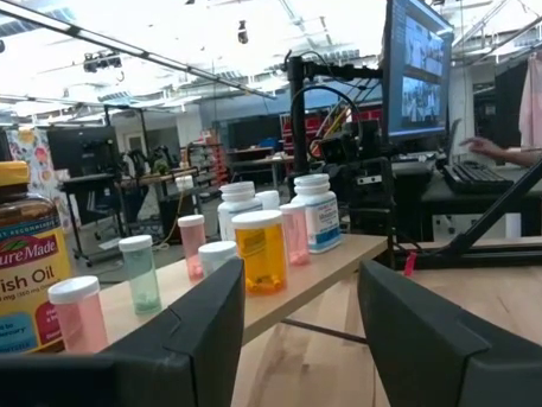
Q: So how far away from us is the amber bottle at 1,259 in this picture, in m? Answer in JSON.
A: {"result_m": 0.25}
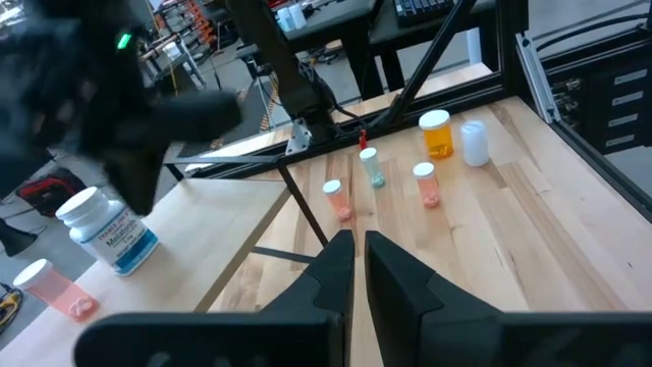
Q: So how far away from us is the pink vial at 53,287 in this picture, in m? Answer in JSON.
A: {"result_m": 0.28}
